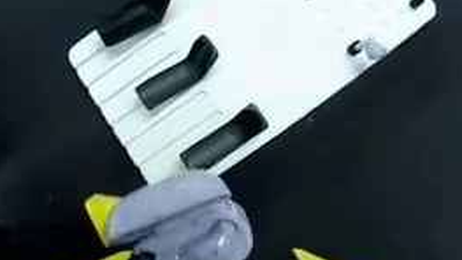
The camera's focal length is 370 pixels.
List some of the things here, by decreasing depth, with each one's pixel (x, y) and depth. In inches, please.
black curved plastic part: [248, 123], 10.3 in
black curved plastic part: [202, 55], 10.3 in

